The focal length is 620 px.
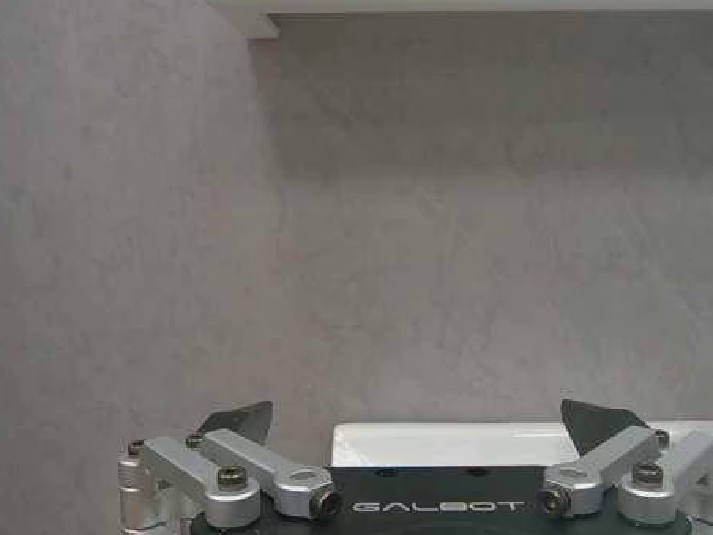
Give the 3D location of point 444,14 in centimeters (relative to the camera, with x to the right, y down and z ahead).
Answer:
(7.8, -22.3, 54.6)

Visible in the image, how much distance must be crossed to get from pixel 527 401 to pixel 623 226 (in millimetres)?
191

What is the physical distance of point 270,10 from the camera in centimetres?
45.4

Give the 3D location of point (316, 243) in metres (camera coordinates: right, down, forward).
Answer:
(-0.037, -0.022, 0.589)

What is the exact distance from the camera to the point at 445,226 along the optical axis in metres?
0.58

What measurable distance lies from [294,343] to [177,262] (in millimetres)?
136

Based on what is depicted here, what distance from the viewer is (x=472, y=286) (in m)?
0.58

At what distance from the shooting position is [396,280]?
0.59m

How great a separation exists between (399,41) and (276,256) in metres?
0.23

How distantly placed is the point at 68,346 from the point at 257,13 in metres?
0.37

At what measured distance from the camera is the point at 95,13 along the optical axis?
1.872ft

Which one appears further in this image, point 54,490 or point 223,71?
point 54,490

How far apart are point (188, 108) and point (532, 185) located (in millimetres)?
324

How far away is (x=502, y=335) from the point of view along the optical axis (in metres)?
0.59

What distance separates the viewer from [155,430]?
63.4 cm

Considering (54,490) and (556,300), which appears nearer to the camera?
(556,300)

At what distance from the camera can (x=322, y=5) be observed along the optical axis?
0.45 meters

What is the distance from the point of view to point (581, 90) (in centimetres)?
54.8

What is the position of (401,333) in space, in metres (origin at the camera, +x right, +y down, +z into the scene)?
(0.044, 0.064, 0.598)

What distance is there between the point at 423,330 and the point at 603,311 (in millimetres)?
172
